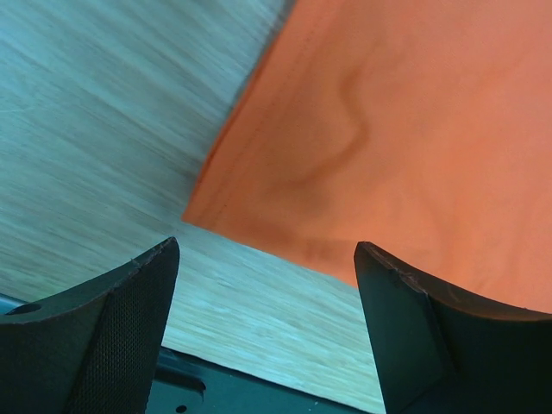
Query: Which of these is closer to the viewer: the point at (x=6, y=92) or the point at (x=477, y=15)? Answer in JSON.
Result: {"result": "point at (x=6, y=92)"}
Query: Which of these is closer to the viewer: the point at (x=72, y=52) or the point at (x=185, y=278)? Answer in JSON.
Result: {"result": "point at (x=72, y=52)"}
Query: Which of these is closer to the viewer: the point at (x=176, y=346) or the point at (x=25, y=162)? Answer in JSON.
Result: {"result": "point at (x=25, y=162)"}
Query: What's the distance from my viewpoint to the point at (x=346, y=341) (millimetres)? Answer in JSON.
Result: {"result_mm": 222}
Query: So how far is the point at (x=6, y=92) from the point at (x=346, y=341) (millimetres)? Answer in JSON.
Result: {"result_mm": 218}
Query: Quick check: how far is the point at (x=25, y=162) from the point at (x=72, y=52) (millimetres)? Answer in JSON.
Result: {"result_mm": 47}
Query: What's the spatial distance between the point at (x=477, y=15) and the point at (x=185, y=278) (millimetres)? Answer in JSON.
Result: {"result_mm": 189}
